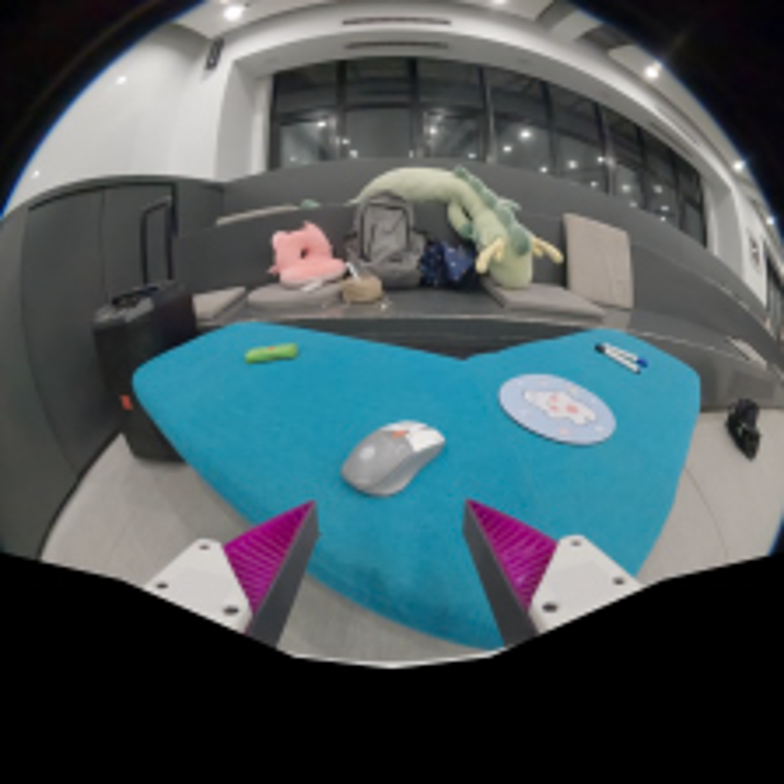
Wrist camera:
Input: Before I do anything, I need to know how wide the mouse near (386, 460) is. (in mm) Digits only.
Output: 59
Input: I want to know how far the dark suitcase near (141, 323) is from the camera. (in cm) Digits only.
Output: 61.0
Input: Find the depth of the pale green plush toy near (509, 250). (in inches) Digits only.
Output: 40.7
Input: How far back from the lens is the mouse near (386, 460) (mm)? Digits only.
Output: 304
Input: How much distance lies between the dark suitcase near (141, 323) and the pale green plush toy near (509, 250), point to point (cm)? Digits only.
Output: 126.9
